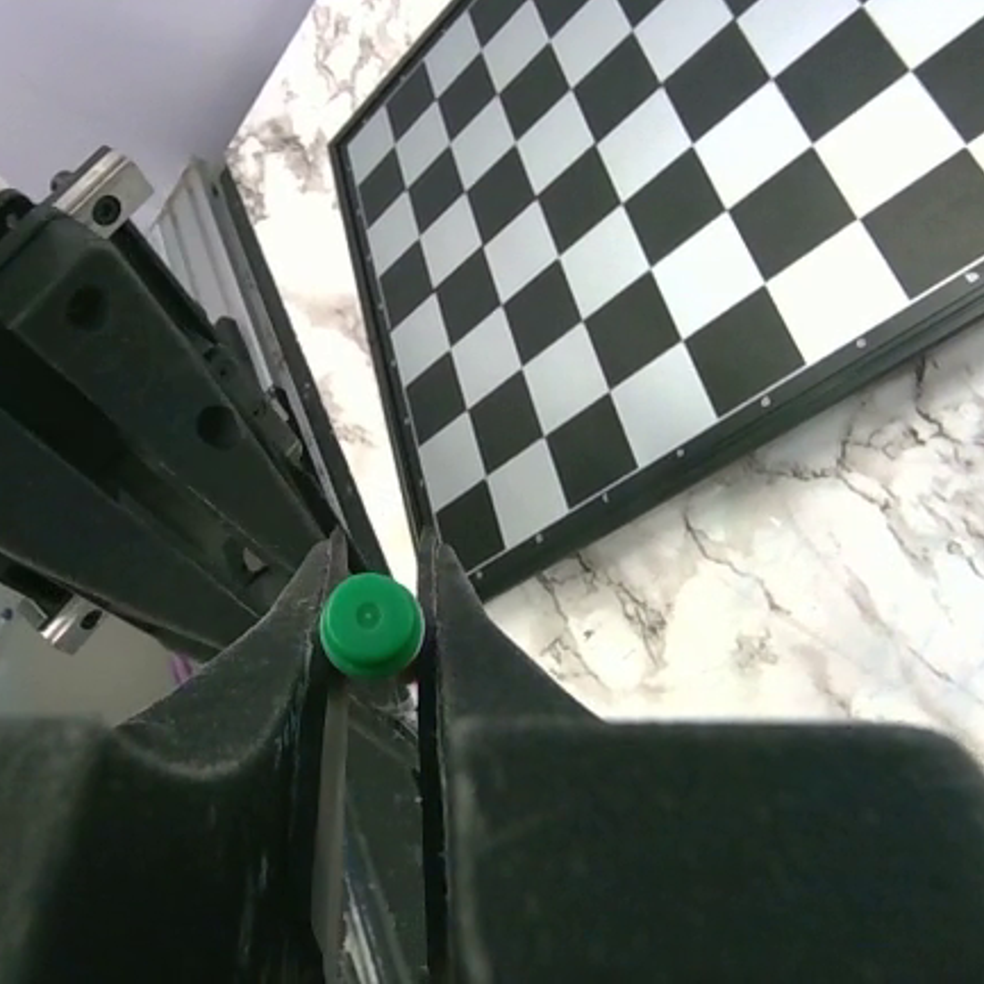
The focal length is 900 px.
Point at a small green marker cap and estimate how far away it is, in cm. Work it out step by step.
Pixel: (371, 626)
Opposite edges: (372, 573), (372, 676)
Size in the image = 676 - 573 = 103 px
Real size: about 1.2 cm
Depth = focal length * real size / size in the image = 900 * 1.2 / 103 = 10.5 cm
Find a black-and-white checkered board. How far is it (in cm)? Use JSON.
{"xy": [721, 137], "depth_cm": 33.7}
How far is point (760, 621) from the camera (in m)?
0.31
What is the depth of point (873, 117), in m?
0.29
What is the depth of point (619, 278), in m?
0.36
